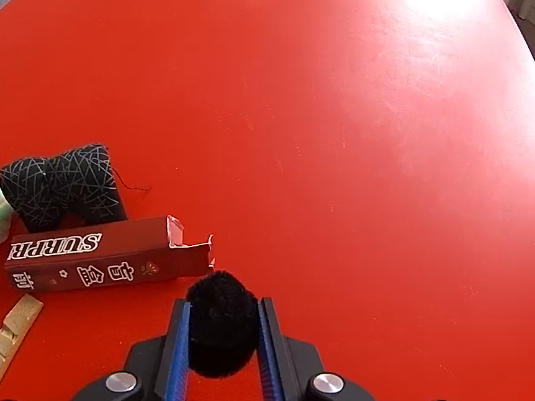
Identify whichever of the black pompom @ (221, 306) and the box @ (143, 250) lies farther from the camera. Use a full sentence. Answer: Of the black pompom @ (221, 306) and the box @ (143, 250), the more distant from the viewpoint is the box.
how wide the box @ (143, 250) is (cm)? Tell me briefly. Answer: The width of the box @ (143, 250) is 2.6cm.
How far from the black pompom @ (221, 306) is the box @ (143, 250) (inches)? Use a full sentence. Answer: distance from the box @ (143, 250) to the black pompom @ (221, 306) is roughly 2.1in
